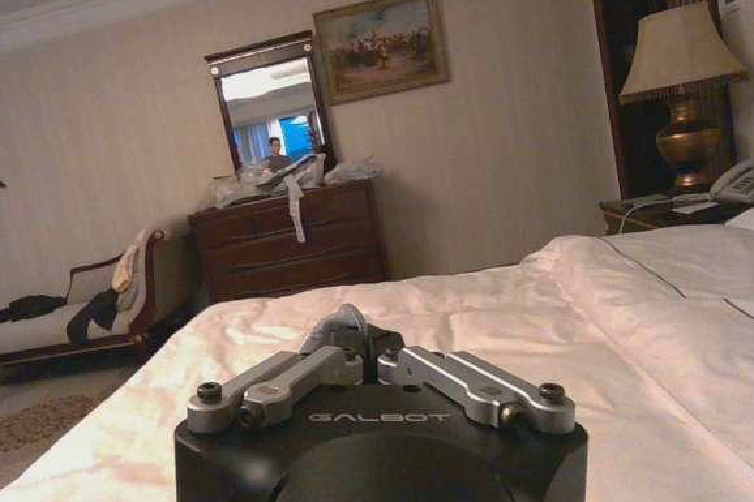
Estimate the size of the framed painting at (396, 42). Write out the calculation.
True size ≈ 80.7 cm
Edges: (322, 58), (441, 33)
Apparent size = √((441 - 322)² + (58 - 33)²) = 122 px
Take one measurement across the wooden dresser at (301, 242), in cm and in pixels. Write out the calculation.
True size ≈ 115.0 cm
Edges: (201, 260), (380, 229)
Apparent size = √((380 - 201)² + (260 - 229)²) = 182 px
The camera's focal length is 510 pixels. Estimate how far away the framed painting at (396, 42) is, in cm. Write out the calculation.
Distance from the camera = focal length × true size / apparent size = 510 × 80.7 / 122 = 337.4 cm
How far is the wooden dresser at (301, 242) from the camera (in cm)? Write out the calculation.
Distance from the camera = focal length × true size / apparent size = 510 × 115.0 / 182 = 322.3 cm
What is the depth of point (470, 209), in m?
3.528
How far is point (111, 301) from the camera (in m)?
3.180
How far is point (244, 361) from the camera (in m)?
1.195
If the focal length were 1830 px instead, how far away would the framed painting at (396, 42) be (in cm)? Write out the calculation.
Distance from the camera = focal length × true size / apparent size = 1830 × 80.7 / 122 = 1210.5 cm
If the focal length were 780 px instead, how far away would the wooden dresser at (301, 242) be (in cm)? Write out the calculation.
Distance from the camera = focal length × true size / apparent size = 780 × 115.0 / 182 = 492.9 cm
